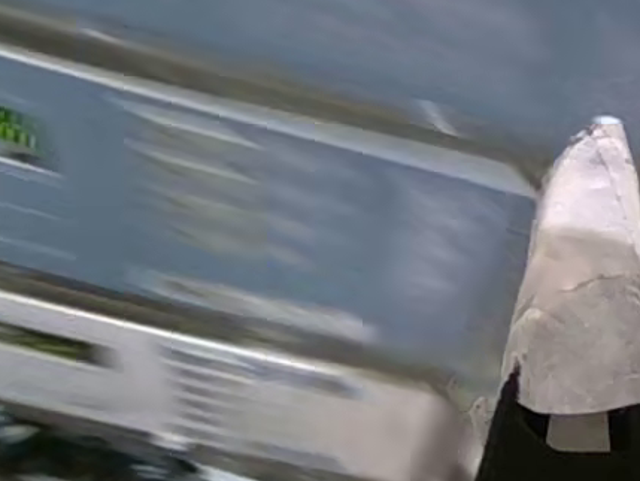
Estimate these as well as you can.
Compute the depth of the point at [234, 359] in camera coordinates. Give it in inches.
13.1in.

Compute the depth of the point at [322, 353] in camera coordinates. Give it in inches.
12.2in.

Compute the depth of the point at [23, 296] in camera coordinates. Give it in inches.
12.7in.

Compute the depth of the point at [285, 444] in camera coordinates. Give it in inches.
15.6in.

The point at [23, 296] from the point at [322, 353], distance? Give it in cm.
9.1cm.

